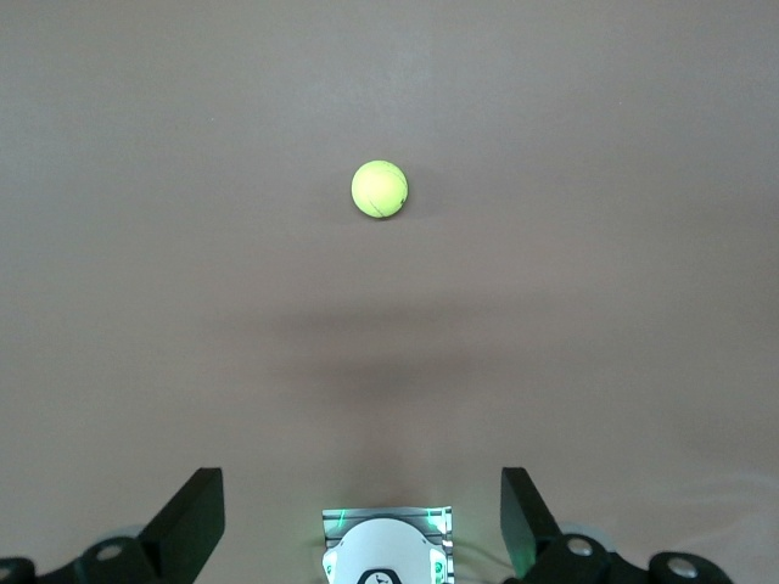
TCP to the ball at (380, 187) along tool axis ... 38.7 centimetres.
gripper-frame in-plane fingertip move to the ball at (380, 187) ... Left 0.5 centimetres and up 15.3 centimetres.
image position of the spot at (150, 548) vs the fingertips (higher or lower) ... Lower.
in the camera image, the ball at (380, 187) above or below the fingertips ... Above.
